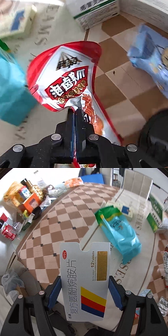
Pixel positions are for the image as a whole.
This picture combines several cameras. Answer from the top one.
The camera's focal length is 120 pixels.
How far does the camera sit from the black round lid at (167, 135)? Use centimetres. 12.6 centimetres
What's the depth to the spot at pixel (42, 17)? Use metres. 0.205 metres
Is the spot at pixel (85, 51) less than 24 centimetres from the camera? yes
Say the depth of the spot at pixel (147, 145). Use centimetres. 13.2 centimetres
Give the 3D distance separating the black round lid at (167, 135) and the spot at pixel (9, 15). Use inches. 16.1 inches
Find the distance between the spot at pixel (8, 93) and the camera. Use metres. 0.174 metres
